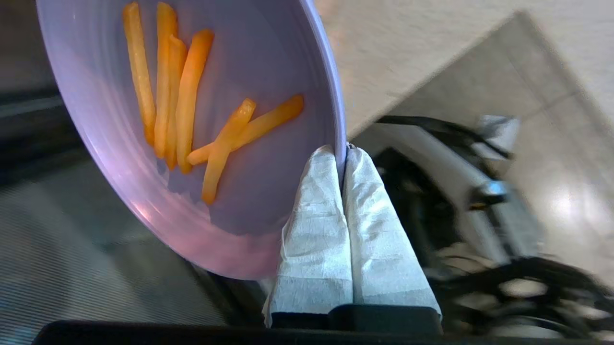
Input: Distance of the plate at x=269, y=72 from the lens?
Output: ~148 mm.
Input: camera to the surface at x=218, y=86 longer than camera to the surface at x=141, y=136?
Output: Nope.
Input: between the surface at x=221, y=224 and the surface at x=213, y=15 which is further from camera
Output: The surface at x=221, y=224.
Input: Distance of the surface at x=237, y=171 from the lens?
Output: ~186 mm.
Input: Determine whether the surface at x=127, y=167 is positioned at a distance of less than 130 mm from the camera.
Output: Nope.
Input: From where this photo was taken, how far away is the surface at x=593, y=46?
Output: ~204 mm.
